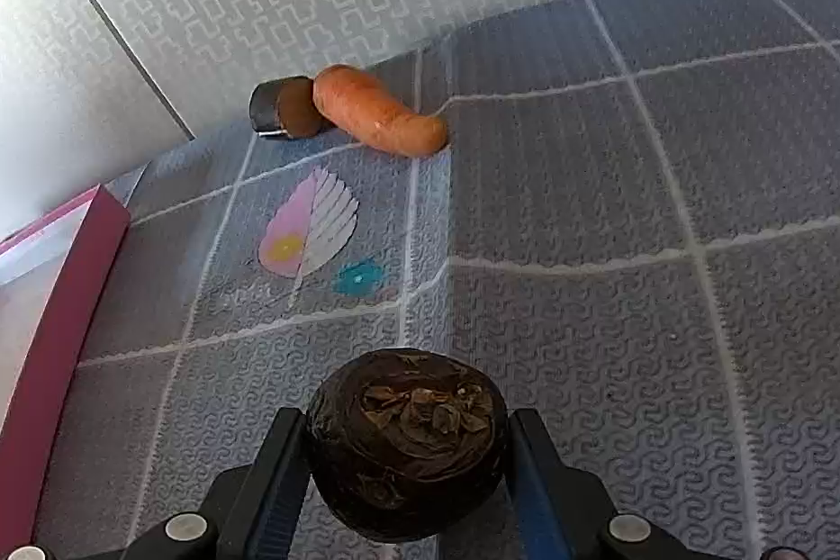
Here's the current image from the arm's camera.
If the two were slid sideways, each keeping its distance from the camera, until they overlapped in the picture, which of the dark brown round fruit seen at (405, 427) or the carrot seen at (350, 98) would be on top? -> the dark brown round fruit
First claim: the carrot is not nearer the camera than the dark brown round fruit seen at (405, 427). Second claim: the dark brown round fruit seen at (405, 427) is not nearer the camera than the carrot. Which is accurate, the second claim or the first claim? -> the first claim
